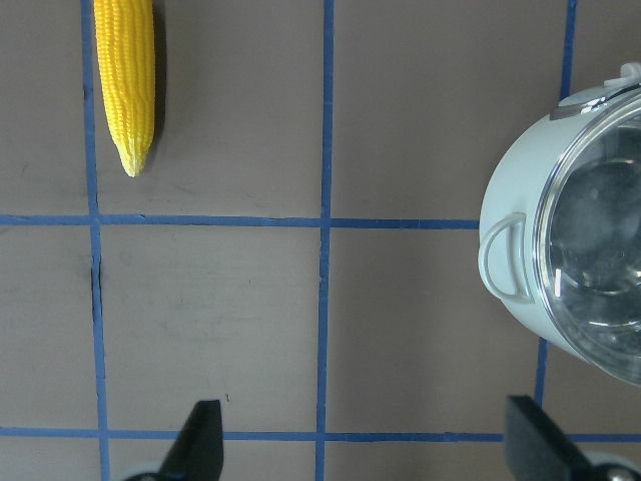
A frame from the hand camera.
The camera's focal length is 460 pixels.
(1) If this photo were flipped top-to-bottom, would the corn appear to the right or left of the lid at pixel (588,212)?
A: left
B: right
Solution: A
(2) To crop this photo so the lid stays in but the corn is cut off, which side should I trim from, right or left?
A: left
B: right
Solution: A
